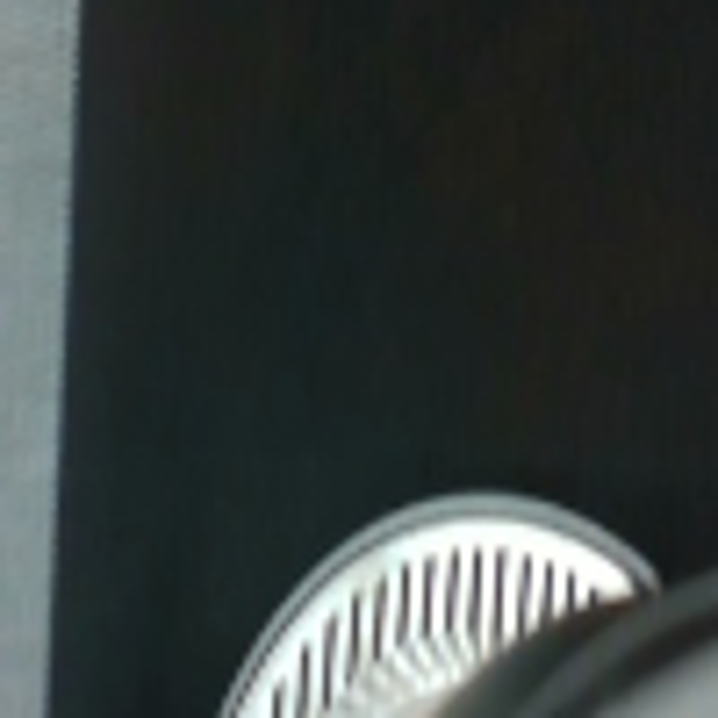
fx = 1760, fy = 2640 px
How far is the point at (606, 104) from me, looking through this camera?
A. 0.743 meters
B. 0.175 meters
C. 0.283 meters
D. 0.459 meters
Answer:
D.
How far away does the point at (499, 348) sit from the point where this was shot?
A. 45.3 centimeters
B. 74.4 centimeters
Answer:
A.
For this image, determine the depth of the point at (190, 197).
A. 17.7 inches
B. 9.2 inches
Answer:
A.
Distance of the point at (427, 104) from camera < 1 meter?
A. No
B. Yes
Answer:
B.
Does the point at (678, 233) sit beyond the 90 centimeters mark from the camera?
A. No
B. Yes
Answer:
A.
